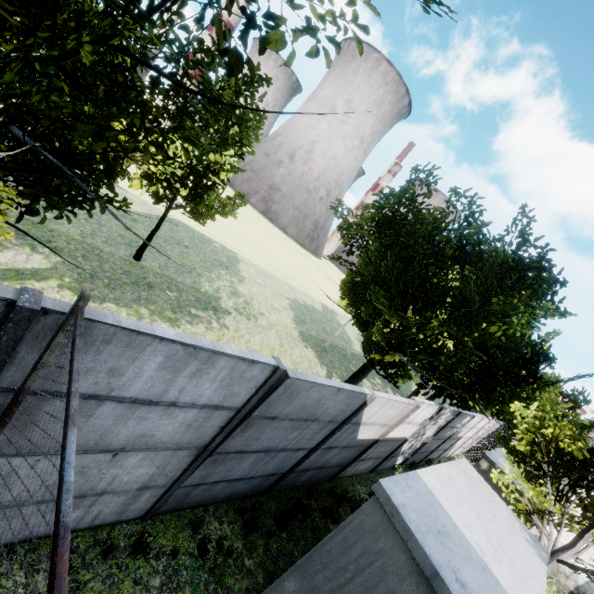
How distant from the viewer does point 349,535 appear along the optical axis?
4.26 m

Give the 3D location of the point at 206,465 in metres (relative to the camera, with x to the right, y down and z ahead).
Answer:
(-1.48, 2.76, 4.86)

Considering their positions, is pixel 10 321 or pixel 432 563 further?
pixel 432 563

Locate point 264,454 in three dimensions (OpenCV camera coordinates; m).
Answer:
(-0.61, 2.99, 5.65)

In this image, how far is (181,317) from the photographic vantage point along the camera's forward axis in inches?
429

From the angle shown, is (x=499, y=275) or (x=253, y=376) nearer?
(x=253, y=376)

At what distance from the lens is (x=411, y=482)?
480 cm

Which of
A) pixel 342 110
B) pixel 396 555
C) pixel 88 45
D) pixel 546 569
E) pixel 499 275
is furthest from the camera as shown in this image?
pixel 342 110

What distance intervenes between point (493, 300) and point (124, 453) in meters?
9.80

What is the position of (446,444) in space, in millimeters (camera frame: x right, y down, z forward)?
(8162, 8010, 16172)

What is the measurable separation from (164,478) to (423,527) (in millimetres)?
3820

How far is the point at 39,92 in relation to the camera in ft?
9.90

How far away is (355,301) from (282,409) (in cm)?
662

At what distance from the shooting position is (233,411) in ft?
14.5

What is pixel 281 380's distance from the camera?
169 inches

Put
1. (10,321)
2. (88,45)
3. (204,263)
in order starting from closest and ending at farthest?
(10,321) → (88,45) → (204,263)

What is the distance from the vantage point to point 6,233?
3.48 meters

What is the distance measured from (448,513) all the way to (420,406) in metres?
3.68

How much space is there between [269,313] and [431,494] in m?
13.8

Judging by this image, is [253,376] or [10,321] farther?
[253,376]

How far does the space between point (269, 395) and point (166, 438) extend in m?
1.48

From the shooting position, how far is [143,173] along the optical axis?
9836mm

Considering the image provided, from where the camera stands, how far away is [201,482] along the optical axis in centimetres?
518
